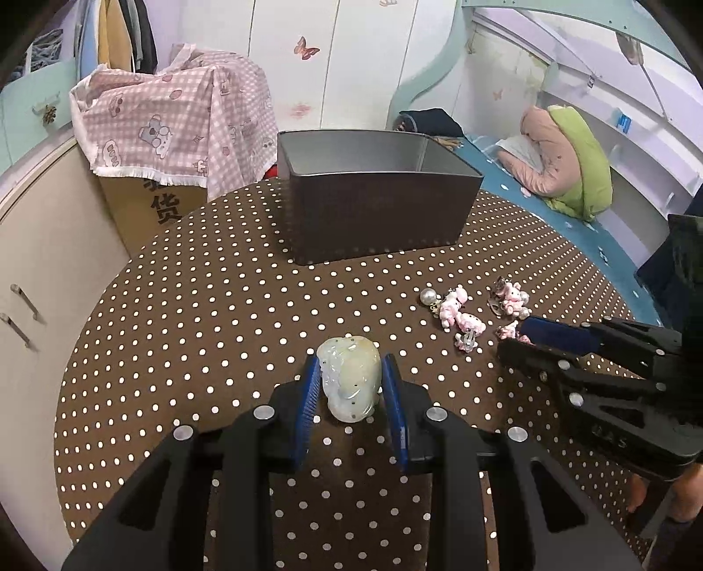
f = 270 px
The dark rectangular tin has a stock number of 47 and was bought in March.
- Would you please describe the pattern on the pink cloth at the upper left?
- Pink and white checks with cartoon figures
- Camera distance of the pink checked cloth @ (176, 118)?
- Around 449 mm
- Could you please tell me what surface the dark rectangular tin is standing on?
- A brown polka-dot table
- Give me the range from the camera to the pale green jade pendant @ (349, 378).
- Around 116 mm
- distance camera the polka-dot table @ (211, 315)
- Around 153 mm
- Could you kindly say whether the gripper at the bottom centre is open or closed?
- The gripper is partly open, with its jaws on either side of a pale object.
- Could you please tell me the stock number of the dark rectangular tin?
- The stock number of the dark rectangular tin is 47.
